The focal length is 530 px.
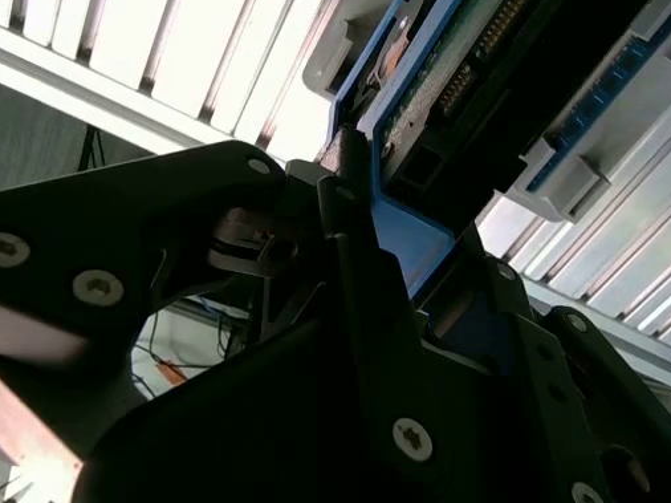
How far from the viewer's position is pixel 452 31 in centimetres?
12.8

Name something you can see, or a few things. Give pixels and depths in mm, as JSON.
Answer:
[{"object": "exposed circuit board", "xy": [463, 52], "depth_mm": 113}]

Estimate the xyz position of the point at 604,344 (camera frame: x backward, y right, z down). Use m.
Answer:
(-0.116, 0.060, 0.021)

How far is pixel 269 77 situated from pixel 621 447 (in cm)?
28.4

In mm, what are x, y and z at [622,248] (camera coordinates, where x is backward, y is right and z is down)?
(-379, 213, -2)

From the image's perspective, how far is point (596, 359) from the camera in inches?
4.39

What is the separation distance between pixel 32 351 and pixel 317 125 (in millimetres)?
285

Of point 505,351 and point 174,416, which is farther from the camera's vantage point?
point 505,351

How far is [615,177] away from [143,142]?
0.320 metres

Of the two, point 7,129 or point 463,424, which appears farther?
point 7,129

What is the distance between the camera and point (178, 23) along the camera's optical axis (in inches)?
12.04

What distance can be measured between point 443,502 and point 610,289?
0.390 m

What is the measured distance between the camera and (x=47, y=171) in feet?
4.333

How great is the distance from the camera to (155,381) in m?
1.517

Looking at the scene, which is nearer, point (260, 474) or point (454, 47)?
point (260, 474)

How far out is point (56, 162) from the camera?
1.304 metres

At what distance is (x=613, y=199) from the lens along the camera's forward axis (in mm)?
356

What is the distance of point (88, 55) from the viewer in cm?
32.3
